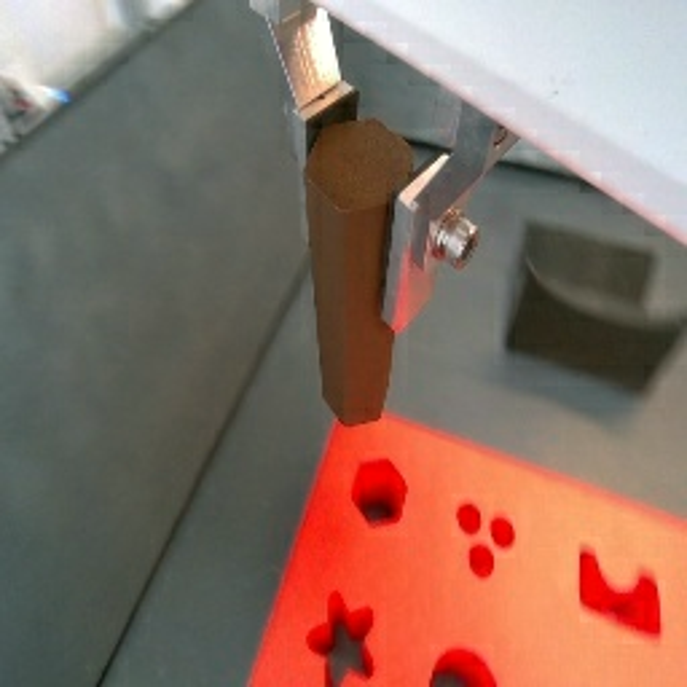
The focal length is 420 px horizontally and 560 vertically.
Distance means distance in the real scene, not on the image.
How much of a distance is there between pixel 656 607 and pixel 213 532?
0.929 ft

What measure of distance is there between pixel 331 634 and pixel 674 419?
30.8cm

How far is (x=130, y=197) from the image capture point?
330 millimetres

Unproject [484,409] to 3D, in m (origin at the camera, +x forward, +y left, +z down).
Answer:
(0.356, -0.127, 0.040)

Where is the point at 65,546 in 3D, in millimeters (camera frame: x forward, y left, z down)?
(265, 172, 95)

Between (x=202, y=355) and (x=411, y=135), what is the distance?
36.0cm

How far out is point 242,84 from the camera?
0.424 m

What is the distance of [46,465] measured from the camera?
26.5 cm

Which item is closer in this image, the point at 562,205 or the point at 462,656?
the point at 462,656

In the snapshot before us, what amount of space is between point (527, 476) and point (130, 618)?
278mm

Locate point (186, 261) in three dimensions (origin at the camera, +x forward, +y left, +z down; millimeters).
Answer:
(352, 125, -54)

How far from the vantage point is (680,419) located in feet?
1.122

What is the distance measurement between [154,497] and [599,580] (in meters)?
0.295

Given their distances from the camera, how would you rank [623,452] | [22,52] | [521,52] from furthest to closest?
[22,52]
[623,452]
[521,52]

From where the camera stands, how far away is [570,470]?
326 mm

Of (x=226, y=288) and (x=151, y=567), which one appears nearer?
(x=151, y=567)

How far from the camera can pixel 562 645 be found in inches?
8.83

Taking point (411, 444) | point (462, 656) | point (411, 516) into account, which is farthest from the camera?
point (411, 444)

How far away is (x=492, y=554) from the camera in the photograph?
0.817 feet

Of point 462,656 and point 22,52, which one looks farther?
point 22,52

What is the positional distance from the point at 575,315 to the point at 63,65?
0.907m

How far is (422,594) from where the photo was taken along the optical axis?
240 mm

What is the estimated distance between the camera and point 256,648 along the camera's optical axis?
10.86 inches
